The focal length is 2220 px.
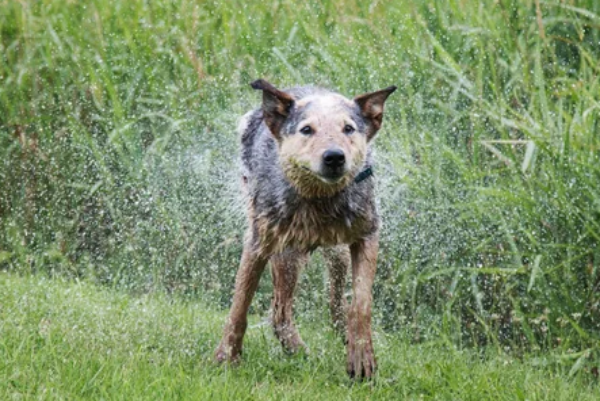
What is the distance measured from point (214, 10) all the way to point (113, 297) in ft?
11.8

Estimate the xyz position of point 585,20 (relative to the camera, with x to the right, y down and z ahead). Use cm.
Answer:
(170, -106, 1318)

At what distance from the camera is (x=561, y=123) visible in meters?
11.4

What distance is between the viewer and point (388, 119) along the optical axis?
13242 mm

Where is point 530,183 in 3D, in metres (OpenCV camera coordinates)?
(1.18, -0.09, 11.35)

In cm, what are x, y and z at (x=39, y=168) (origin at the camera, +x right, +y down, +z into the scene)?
(-172, -21, 1467)

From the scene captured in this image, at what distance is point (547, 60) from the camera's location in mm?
13143

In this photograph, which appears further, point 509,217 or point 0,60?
point 0,60

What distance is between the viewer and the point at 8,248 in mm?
14554

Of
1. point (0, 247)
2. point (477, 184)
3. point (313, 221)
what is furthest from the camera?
point (0, 247)

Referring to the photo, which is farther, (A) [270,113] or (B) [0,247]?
(B) [0,247]

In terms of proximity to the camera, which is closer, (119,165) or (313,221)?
(313,221)

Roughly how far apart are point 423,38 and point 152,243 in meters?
2.10

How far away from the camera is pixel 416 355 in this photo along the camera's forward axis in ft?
35.6

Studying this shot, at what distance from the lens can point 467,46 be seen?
43.3 feet

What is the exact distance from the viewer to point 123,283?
13.5m

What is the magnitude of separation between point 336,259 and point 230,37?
392 cm

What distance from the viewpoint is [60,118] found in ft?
48.3

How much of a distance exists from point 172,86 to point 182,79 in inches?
8.5

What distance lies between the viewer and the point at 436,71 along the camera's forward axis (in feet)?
43.2

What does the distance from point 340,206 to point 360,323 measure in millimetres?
639

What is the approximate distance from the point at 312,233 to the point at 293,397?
4.91ft

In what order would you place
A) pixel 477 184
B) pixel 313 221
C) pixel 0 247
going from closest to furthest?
1. pixel 313 221
2. pixel 477 184
3. pixel 0 247
